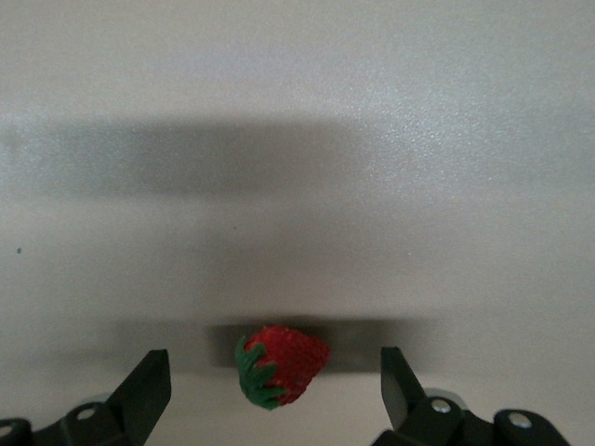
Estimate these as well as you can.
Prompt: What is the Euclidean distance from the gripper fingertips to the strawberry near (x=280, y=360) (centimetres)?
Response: Looks like 2.0 centimetres.

